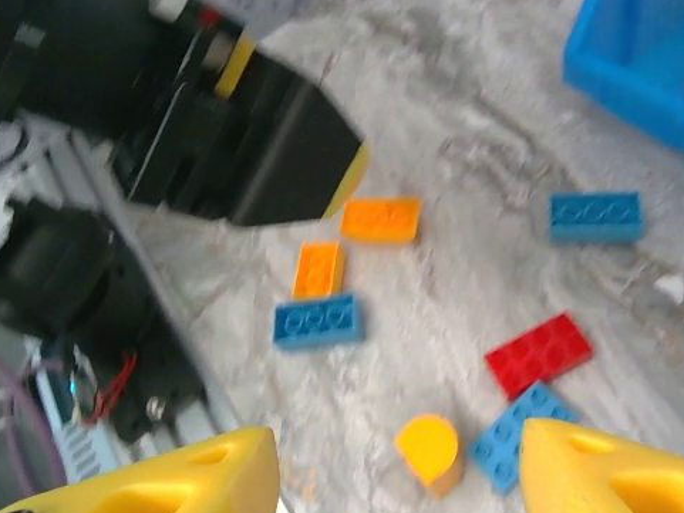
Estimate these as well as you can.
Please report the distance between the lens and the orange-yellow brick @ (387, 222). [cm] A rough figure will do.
Somewhere near 44 centimeters.
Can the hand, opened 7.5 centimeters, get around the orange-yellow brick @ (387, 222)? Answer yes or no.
yes
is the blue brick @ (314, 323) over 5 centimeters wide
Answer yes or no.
no
